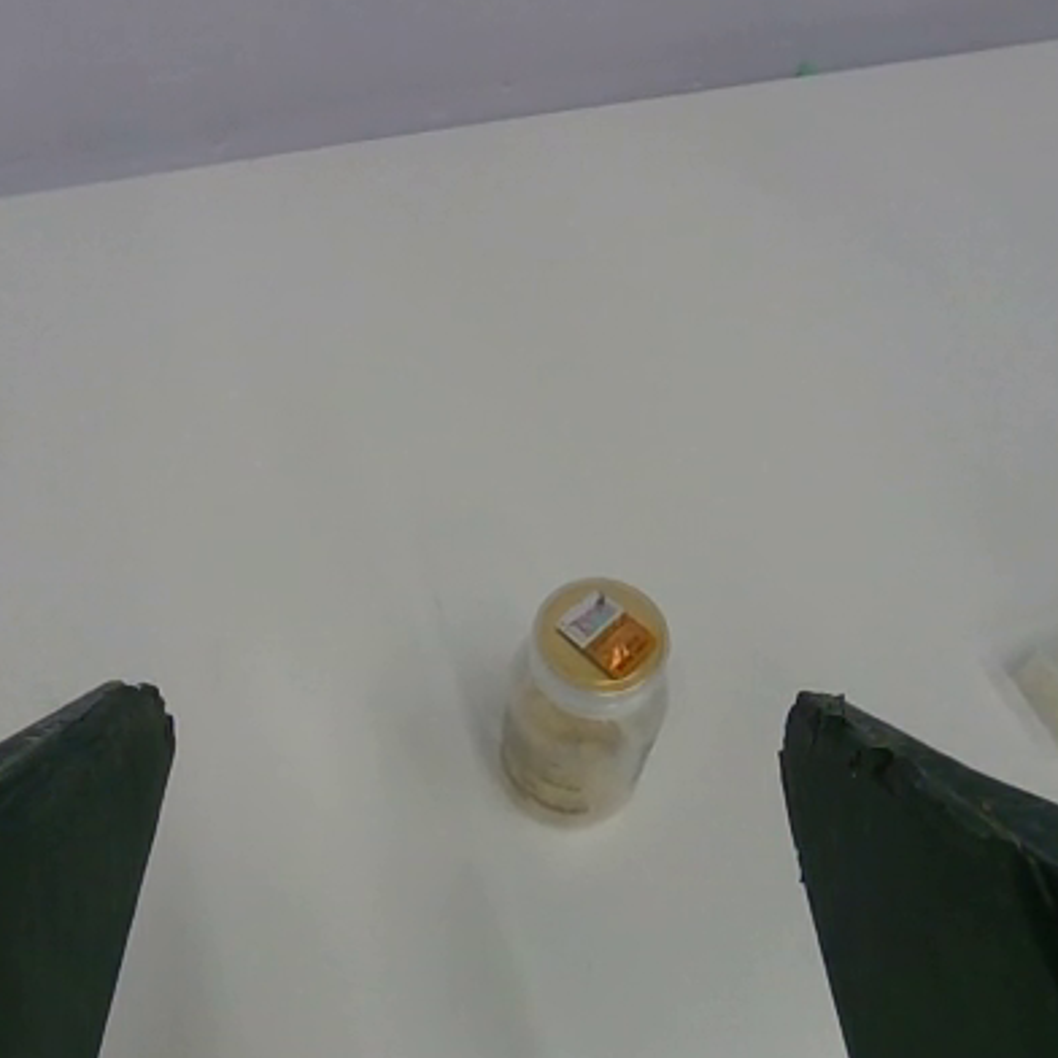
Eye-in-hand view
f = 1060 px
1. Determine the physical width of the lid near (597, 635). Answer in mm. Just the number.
39
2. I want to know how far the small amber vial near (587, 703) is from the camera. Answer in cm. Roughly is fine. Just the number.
30
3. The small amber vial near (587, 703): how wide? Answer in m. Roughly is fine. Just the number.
0.05
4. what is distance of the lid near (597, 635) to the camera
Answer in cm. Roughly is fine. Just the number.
30
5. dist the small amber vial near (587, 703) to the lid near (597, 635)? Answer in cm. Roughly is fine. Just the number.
2
